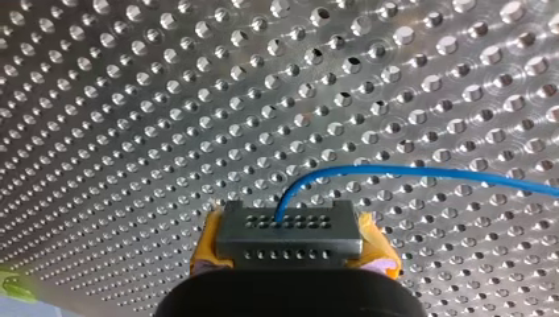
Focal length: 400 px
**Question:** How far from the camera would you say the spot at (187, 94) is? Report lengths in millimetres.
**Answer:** 242 millimetres.

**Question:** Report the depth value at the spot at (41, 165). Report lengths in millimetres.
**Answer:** 329 millimetres.

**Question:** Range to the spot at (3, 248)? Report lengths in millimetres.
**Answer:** 450 millimetres.

